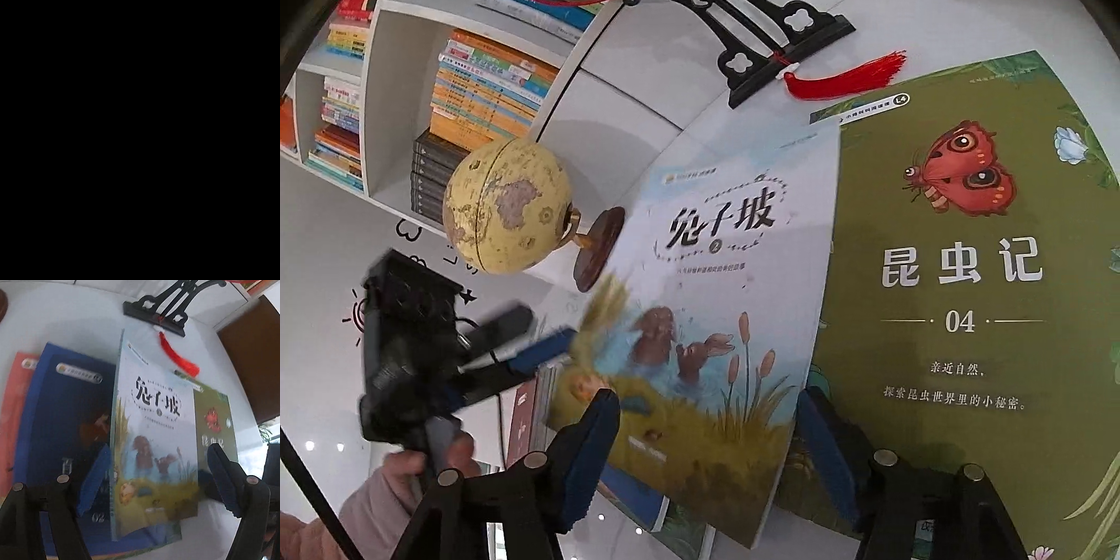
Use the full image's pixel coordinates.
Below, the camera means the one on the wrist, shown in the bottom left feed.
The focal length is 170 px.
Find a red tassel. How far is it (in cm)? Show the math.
Position in the image: (177, 355)
Edges: (159, 338), (197, 375)
Size in pixels = √((197 - 159)² + (375 - 338)²) = 53 px
Physical size ≈ 10.9 cm
Depth = focal length × physical size / size in pixels = 170 × 10.9 / 53 = 35.0 cm
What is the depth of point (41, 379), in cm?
14.7
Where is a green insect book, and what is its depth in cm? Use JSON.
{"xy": [215, 421], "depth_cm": 32.1}
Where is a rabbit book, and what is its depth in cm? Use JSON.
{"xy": [157, 427], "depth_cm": 20.9}
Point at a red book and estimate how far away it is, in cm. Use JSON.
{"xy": [14, 405], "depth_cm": 12.3}
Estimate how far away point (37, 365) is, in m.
0.148
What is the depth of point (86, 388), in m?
0.177
